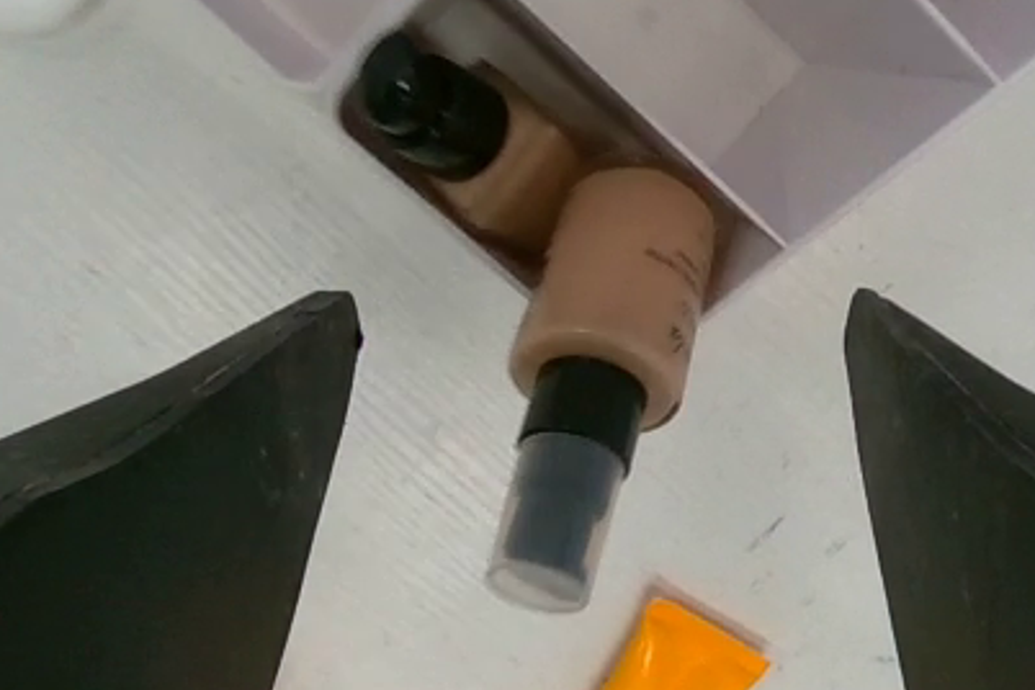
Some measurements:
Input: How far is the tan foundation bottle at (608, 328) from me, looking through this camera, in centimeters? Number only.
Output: 19.5
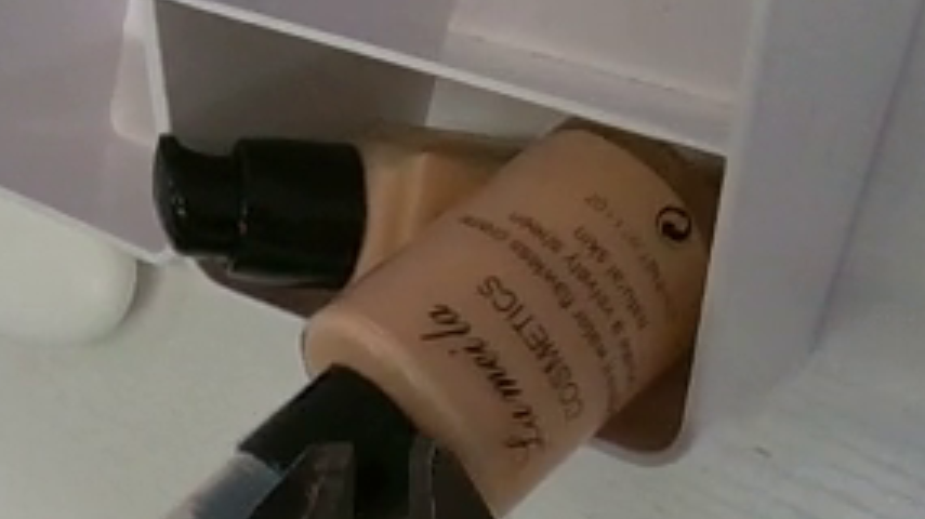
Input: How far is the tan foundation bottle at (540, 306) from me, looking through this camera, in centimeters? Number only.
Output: 15.9
